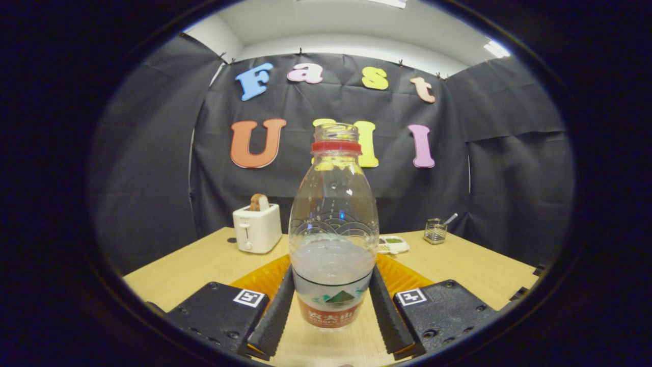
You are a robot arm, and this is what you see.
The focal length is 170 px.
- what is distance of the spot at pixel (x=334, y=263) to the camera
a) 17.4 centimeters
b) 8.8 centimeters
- b
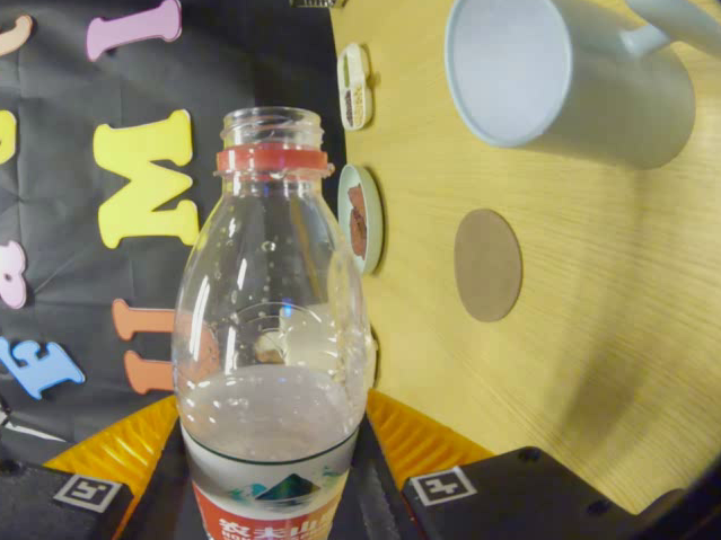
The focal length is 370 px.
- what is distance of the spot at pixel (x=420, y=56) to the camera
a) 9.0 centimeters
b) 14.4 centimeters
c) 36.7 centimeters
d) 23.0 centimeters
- c
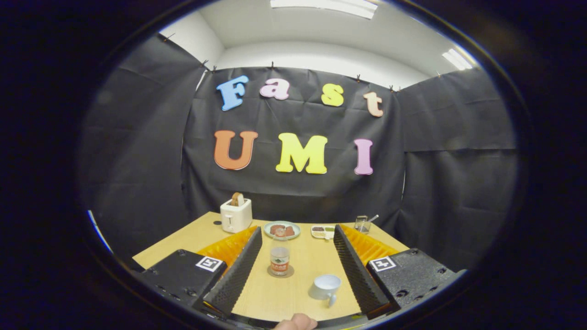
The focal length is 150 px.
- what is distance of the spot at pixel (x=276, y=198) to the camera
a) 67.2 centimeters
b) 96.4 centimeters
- b
